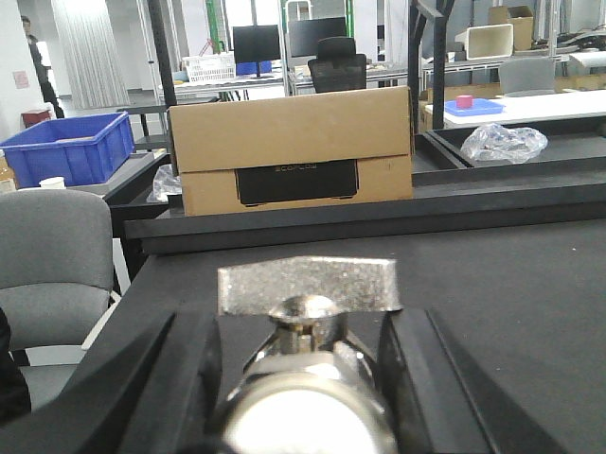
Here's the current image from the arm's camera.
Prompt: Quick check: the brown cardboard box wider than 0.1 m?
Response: yes

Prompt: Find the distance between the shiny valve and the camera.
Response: 0.105 m

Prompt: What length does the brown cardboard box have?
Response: 0.458 m

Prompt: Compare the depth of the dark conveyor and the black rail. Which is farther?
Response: the black rail

